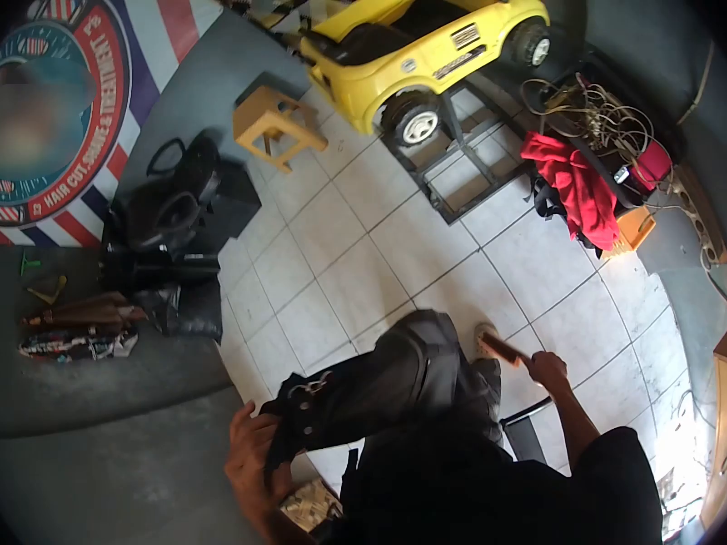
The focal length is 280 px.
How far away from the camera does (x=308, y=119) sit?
5.018ft

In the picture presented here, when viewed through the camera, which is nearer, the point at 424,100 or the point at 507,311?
the point at 424,100

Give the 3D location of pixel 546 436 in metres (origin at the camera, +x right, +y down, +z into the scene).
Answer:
(0.715, 0.628, 0.767)

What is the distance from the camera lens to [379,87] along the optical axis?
0.499m

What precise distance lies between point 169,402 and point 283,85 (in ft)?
6.886

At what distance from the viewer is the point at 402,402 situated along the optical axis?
0.392 meters

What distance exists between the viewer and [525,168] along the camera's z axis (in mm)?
1042

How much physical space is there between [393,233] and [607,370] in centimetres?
121.3

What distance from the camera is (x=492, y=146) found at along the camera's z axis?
1.097 metres

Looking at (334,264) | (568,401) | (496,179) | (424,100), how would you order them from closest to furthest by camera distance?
(568,401) → (424,100) → (496,179) → (334,264)

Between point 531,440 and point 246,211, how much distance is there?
6.687ft

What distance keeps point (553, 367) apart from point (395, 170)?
3.762ft

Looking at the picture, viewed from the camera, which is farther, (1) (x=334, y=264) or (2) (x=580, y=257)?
(1) (x=334, y=264)

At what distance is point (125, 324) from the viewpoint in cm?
132.7

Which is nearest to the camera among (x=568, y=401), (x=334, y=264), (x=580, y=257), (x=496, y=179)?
(x=568, y=401)

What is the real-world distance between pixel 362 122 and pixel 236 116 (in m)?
1.098

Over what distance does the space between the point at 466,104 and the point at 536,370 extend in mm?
1226

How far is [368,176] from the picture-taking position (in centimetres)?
138.2

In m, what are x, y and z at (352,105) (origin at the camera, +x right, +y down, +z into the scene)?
(-0.022, -0.374, 0.543)

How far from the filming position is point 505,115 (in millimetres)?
1029

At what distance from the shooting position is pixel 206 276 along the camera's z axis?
1.831m

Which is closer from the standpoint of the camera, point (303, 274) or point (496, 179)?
point (496, 179)

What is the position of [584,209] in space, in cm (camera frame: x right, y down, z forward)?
(66.6, -19.5, 62.9)
